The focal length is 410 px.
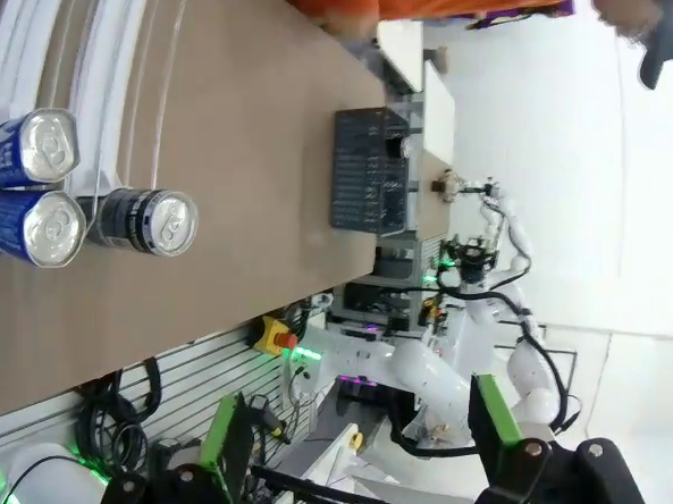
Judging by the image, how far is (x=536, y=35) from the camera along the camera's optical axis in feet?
13.806

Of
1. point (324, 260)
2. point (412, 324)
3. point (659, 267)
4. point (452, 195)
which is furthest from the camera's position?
point (659, 267)

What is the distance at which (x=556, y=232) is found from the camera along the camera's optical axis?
4.435m

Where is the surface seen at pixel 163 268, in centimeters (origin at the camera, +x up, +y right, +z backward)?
(-1.9, -22.7, -50.8)

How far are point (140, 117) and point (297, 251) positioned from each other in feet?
1.503

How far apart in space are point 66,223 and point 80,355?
22.4 cm

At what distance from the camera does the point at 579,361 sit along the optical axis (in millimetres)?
4416

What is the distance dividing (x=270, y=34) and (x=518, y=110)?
464.3 centimetres

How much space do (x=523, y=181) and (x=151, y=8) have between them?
4844mm

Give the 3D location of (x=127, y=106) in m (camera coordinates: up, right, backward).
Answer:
(0.173, -0.243, -0.418)

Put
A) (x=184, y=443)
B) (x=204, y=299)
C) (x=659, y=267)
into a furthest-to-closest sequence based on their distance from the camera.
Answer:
(x=659, y=267), (x=184, y=443), (x=204, y=299)

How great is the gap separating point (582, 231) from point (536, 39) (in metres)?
2.450

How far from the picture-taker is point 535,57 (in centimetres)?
426.2

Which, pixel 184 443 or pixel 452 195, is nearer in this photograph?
pixel 184 443

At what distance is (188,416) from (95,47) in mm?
687

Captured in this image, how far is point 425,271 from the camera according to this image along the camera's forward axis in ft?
9.968

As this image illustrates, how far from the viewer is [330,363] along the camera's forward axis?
3.544 ft

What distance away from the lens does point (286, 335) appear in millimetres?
932

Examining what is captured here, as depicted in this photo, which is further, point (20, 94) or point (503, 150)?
point (503, 150)

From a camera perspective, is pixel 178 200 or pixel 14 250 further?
pixel 178 200

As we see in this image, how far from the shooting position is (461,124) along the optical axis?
477.5 centimetres

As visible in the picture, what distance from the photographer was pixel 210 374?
2.687 feet

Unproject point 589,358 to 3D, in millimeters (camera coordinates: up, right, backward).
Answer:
(-1289, 3176, -4348)
